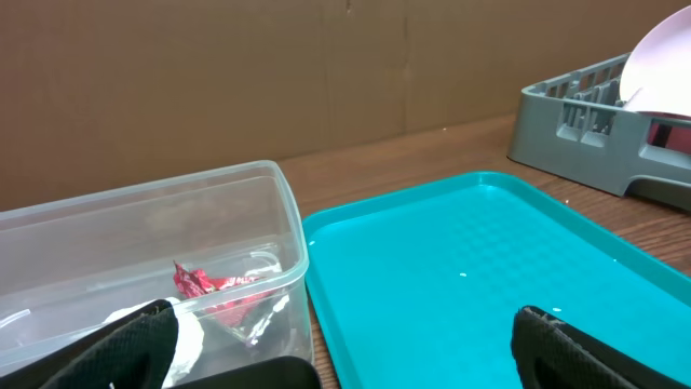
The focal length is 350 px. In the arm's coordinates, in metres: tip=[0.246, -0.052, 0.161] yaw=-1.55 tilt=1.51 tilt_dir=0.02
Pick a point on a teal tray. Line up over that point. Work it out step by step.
Teal tray: at (459, 249)
Going straight down, the gripper lands: below the picture
Error right in the picture ≈ 0.110 m
Error up in the picture ≈ 0.230 m
Picture right, in the arm's axes = (cos(yaw), sin(yaw)) = (cos(-1.55), sin(-1.55)) = (0.021, -1.000)
Picture up, in the arm's axes = (-sin(yaw), cos(yaw)) = (1.000, 0.021)
Move = error right × picture right + error up × picture up = 0.110 × (0.021, -1.000) + 0.230 × (1.000, 0.021) = (0.232, -0.105) m
New position = tip + move = (0.246, -0.052) + (0.232, -0.105) = (0.478, -0.157) m
Length of the move = √(0.232² + (-0.105)²) = 0.255 m
Lined up before the move (within 0.02 m)? 0.255 ≥ 0.02, so no
